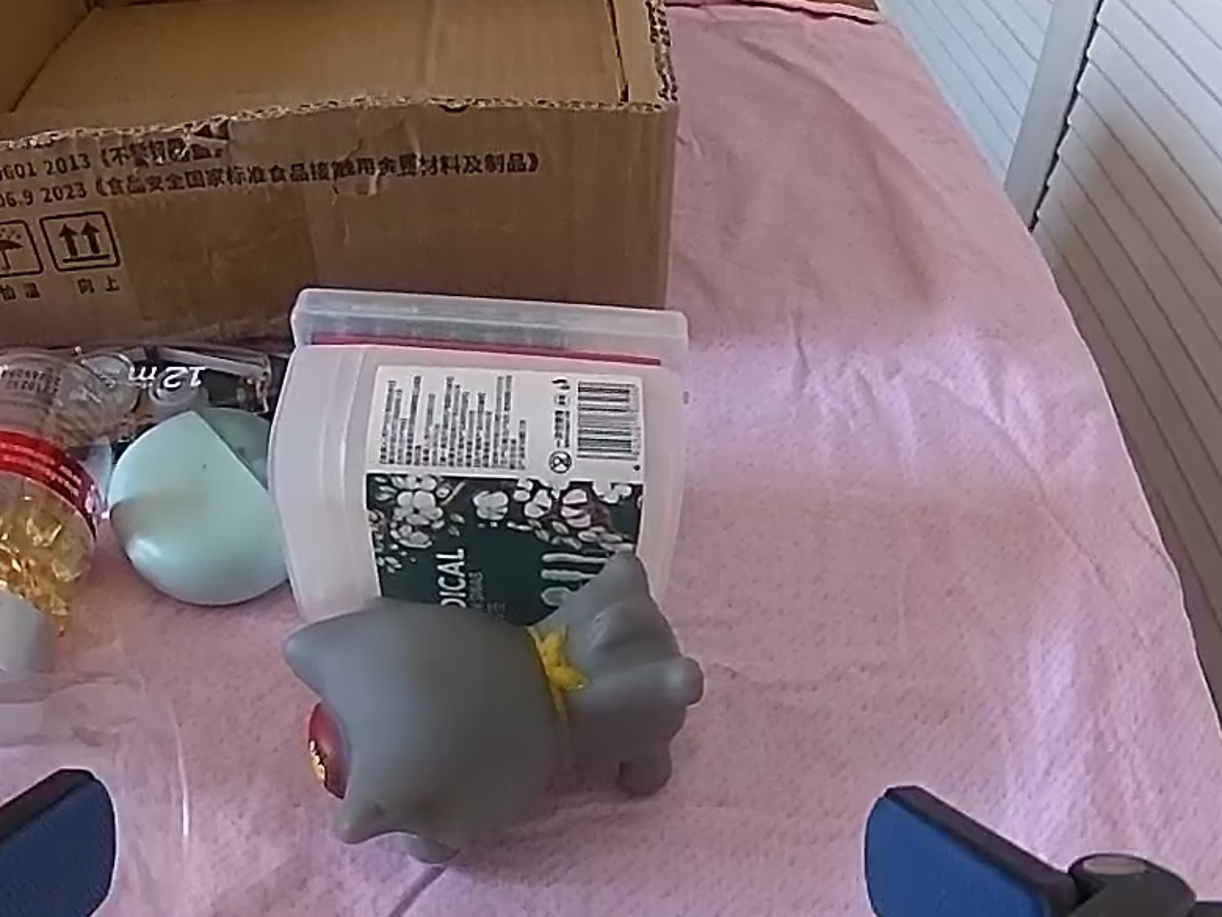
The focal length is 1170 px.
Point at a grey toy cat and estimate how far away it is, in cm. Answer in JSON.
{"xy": [441, 734], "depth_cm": 21.3}
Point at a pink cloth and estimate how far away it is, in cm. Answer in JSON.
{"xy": [920, 579], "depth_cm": 28.2}
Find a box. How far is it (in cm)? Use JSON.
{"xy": [223, 19], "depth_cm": 47.0}
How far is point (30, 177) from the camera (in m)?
0.289
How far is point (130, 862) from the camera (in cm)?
23.6
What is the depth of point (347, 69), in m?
0.429
